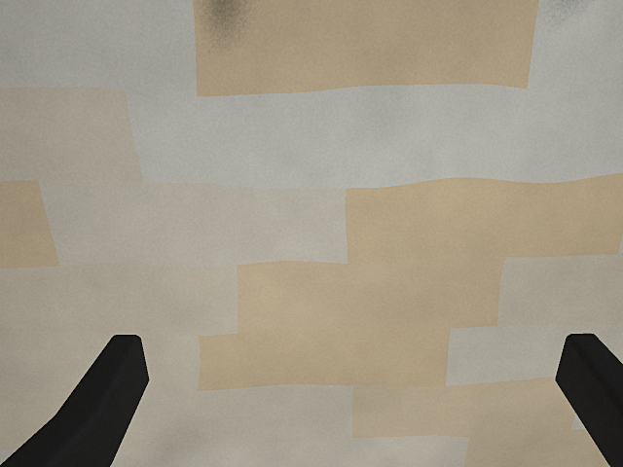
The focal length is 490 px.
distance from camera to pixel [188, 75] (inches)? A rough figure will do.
6 in
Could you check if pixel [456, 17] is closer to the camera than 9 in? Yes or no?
yes
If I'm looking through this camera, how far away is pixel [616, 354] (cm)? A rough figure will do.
22 cm
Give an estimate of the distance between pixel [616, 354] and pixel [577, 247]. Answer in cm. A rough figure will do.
6 cm
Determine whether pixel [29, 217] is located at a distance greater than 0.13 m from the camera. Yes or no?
yes
